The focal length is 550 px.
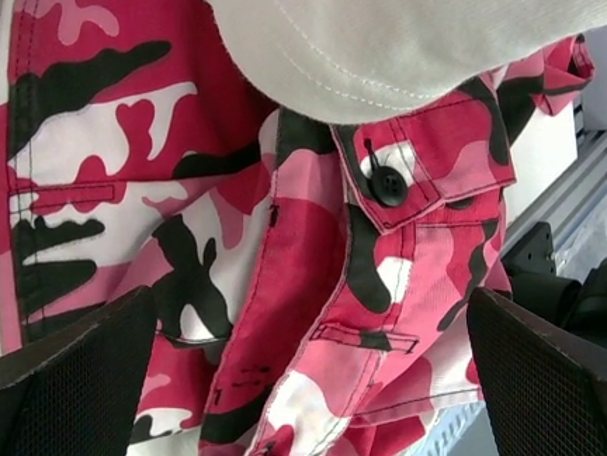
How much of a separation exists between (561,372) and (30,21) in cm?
21.4

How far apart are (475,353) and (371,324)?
0.104m

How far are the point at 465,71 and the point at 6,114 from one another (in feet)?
0.612

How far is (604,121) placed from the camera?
669 millimetres

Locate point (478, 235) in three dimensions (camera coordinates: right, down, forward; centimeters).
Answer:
(8.6, 0.4, 26.9)

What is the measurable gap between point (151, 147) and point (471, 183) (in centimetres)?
15.1

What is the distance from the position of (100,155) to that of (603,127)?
2.091 ft

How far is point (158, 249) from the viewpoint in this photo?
0.253m

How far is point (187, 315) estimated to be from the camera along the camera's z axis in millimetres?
238

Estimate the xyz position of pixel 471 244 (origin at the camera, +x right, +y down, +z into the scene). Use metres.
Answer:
(0.082, 0.008, 0.267)

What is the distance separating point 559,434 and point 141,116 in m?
0.220

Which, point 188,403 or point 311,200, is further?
point 188,403

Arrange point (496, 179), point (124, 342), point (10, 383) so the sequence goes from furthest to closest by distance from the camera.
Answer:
point (496, 179) → point (124, 342) → point (10, 383)

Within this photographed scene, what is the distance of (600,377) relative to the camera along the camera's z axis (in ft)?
0.273

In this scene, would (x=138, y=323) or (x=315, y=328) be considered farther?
(x=315, y=328)

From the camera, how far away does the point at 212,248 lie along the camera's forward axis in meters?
0.247

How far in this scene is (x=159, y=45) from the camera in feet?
0.839

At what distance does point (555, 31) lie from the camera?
7.8 centimetres

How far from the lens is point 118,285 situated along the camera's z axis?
0.255 m

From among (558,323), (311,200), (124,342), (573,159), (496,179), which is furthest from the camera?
(573,159)

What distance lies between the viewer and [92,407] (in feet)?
0.345

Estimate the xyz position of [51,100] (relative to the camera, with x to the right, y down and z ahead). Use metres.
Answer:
(-0.103, -0.052, 0.227)
